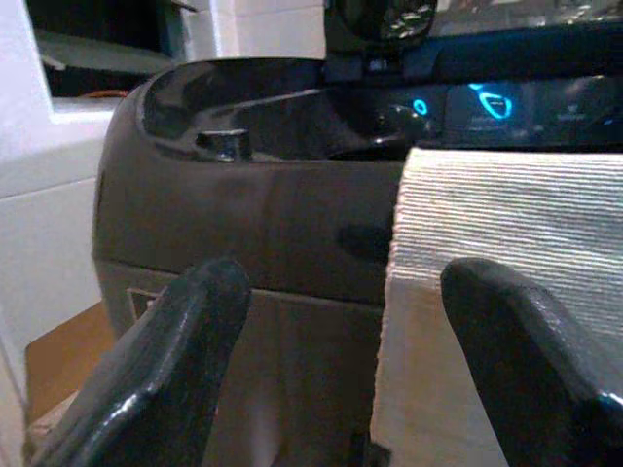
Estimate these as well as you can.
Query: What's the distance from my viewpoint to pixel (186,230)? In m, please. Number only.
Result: 0.175
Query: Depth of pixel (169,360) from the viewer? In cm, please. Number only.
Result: 6.1
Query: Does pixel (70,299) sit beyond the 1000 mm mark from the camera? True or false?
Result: false
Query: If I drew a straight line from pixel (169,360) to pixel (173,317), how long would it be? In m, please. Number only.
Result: 0.010
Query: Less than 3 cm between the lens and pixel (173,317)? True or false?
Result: false
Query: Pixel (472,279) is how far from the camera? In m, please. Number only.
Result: 0.089
